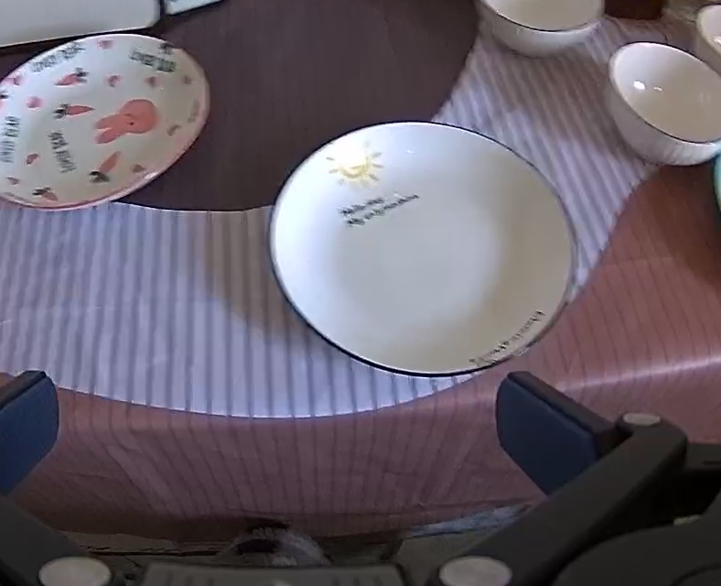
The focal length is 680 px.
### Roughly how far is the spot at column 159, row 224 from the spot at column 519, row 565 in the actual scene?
It's about 472 millimetres.

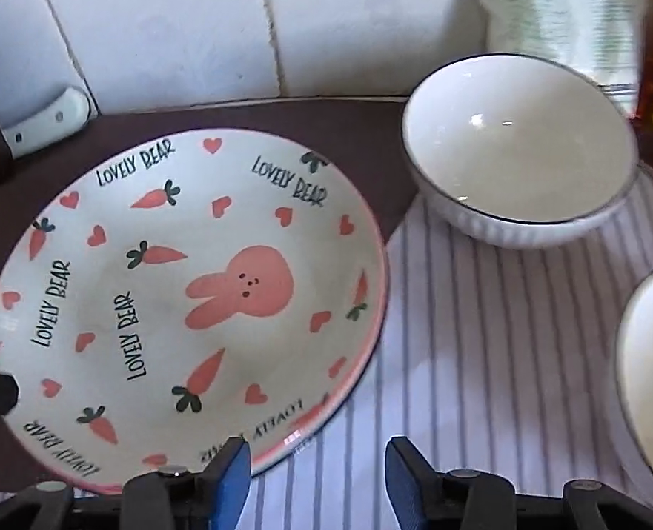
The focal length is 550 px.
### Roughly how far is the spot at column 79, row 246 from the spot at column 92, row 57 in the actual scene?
It's about 166 millimetres.

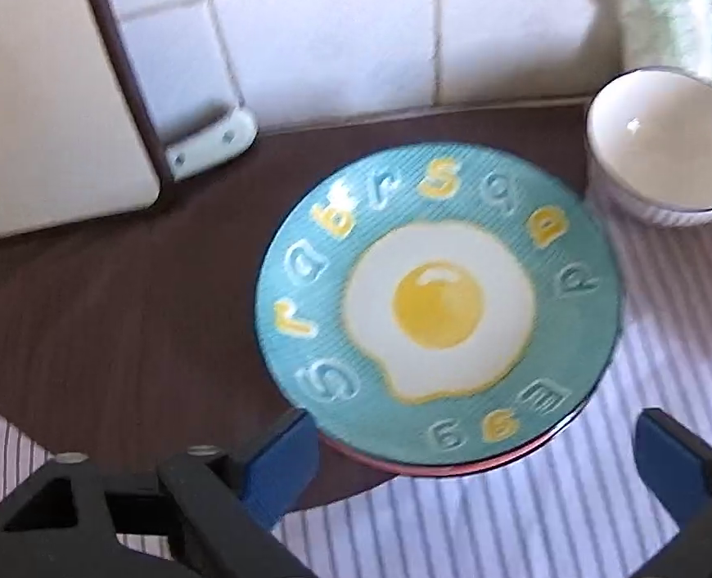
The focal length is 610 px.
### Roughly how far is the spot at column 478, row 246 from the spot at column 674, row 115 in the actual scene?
It's about 174 millimetres.

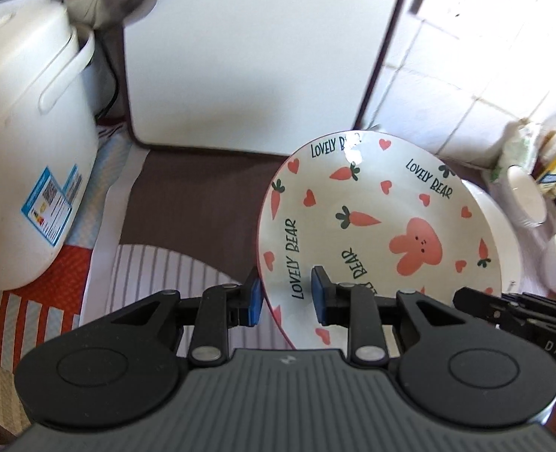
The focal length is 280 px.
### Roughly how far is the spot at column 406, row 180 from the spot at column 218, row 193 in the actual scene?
It's about 207 millimetres.

